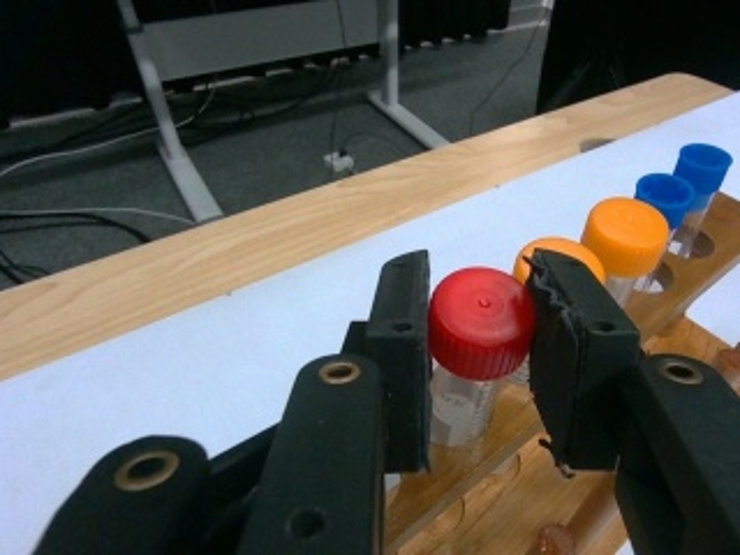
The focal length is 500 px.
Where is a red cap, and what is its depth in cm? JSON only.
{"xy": [482, 306], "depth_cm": 9.0}
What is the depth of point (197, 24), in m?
1.382
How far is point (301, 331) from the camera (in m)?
0.263
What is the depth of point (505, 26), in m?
2.549
